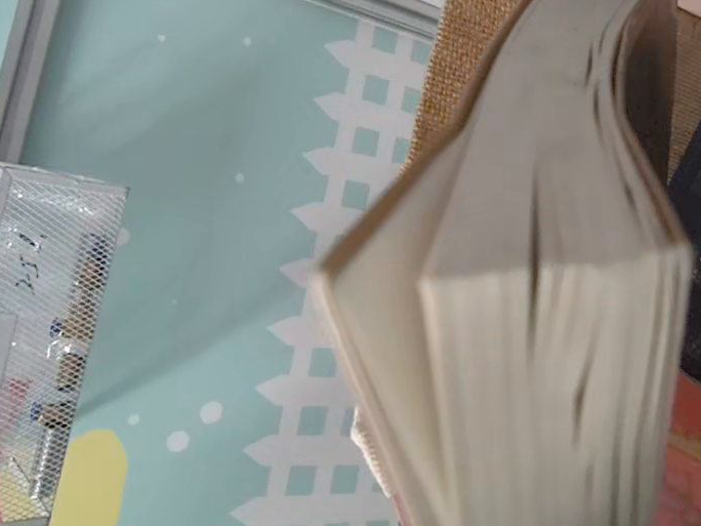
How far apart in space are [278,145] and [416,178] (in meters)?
0.746

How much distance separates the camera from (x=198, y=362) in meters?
0.807

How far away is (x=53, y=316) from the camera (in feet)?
2.079

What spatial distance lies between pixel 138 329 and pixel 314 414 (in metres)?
0.203

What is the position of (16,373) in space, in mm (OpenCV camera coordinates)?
(-237, 72, 632)

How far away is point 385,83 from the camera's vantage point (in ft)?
2.770

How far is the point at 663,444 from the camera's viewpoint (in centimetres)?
7.1

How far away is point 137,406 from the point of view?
2.601 feet

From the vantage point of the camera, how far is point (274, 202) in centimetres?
81.4

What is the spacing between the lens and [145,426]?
796 millimetres

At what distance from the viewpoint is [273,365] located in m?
0.830

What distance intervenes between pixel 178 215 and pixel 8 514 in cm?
27.6

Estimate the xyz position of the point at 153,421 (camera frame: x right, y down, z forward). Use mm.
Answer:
(-180, 142, 798)

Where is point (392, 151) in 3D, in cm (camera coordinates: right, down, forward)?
(5.4, -12.8, 85.4)

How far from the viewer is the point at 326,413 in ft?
2.800

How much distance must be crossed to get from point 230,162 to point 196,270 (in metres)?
0.109
